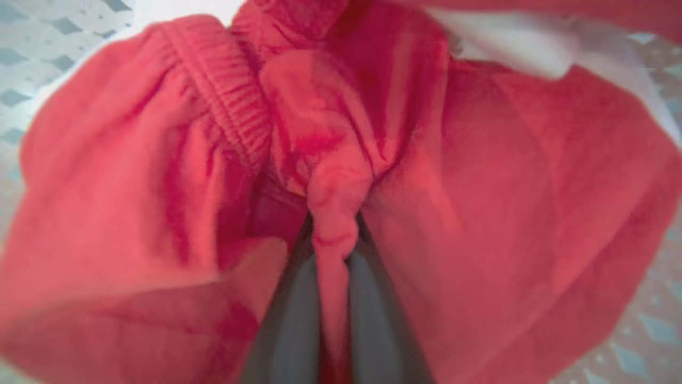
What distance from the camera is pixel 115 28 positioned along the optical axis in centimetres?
10.8

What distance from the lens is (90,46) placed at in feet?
0.34

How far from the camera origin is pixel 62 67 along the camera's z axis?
9.5 centimetres
